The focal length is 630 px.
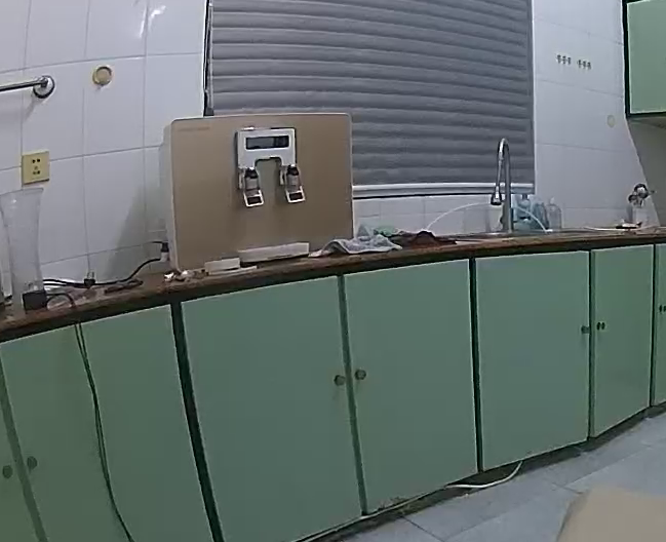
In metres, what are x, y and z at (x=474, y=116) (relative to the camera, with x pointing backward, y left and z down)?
(-2.491, -0.538, -0.640)

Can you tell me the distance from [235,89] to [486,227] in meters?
1.166

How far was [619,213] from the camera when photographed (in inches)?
114.86

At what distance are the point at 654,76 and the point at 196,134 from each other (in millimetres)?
2258

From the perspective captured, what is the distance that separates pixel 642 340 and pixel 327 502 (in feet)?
4.623

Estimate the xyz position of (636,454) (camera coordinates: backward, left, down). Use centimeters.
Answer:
(-200.7, -108.3, 64.5)

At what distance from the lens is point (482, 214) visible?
2.518m

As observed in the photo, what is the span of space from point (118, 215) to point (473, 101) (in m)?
1.433

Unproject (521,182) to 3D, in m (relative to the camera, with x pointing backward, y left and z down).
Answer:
(-2.623, -0.786, -0.397)

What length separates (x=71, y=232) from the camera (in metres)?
1.813

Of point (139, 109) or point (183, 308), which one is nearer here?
point (183, 308)

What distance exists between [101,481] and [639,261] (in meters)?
1.975

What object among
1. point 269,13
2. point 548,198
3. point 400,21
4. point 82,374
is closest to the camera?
point 82,374

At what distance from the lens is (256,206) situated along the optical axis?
1766 mm

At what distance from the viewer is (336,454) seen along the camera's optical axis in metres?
1.665

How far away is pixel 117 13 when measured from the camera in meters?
1.835

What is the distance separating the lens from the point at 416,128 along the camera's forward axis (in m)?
2.364

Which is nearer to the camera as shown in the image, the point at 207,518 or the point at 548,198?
the point at 207,518

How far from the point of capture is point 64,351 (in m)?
1.321

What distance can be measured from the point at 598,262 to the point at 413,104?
3.002ft

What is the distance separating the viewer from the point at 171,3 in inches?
75.18

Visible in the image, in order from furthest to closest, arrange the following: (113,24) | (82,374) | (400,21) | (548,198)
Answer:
(548,198) > (400,21) > (113,24) > (82,374)

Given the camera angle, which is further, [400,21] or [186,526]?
[400,21]
